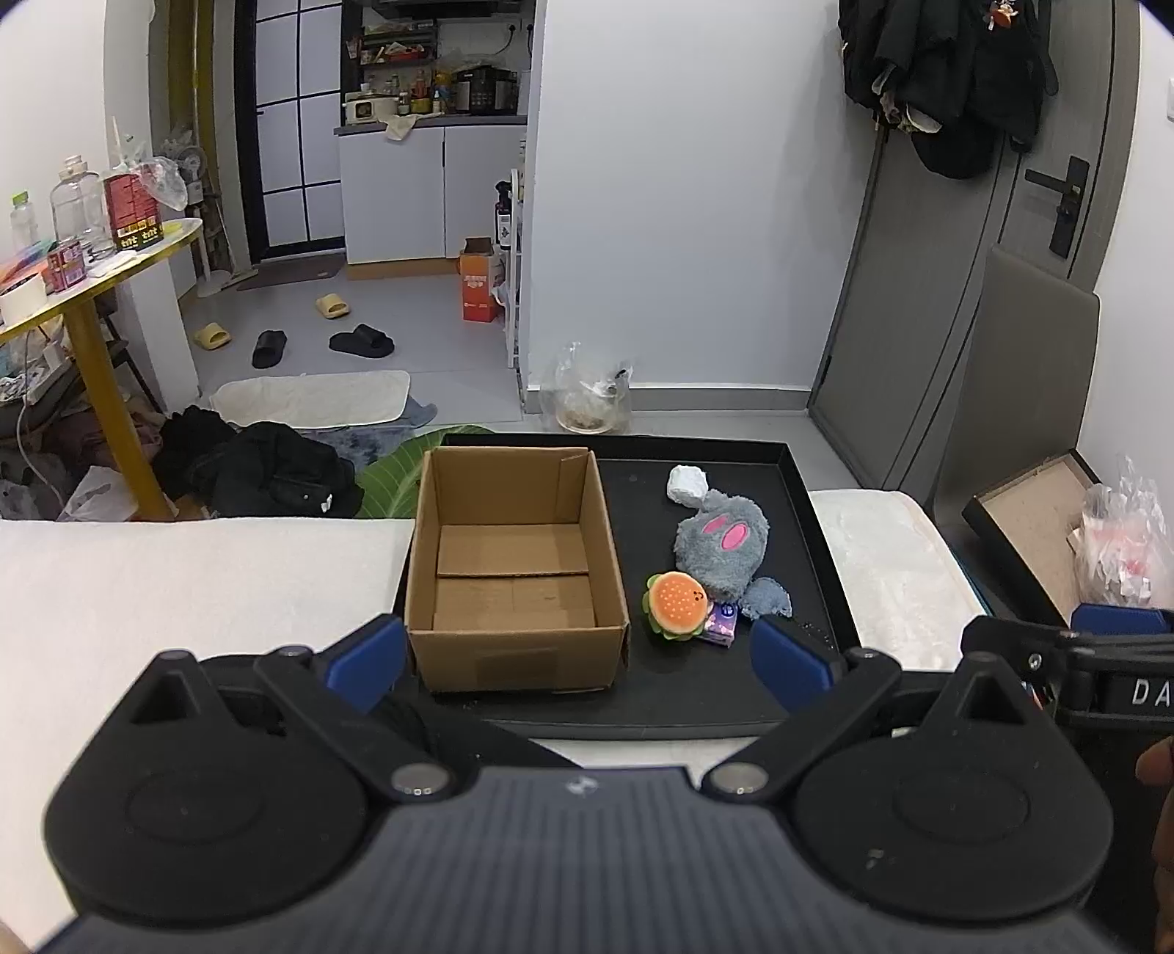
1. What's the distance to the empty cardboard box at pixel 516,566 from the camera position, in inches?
Approximately 18.7 in
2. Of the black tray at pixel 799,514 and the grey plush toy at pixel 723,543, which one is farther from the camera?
The black tray
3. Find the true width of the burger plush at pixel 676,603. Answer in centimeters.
Approximately 5.1 cm
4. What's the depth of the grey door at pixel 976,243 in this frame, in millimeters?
Approximately 821 mm
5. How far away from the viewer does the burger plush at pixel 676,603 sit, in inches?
Approximately 16.2 in
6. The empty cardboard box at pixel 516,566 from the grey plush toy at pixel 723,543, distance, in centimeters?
Approximately 18.0 cm
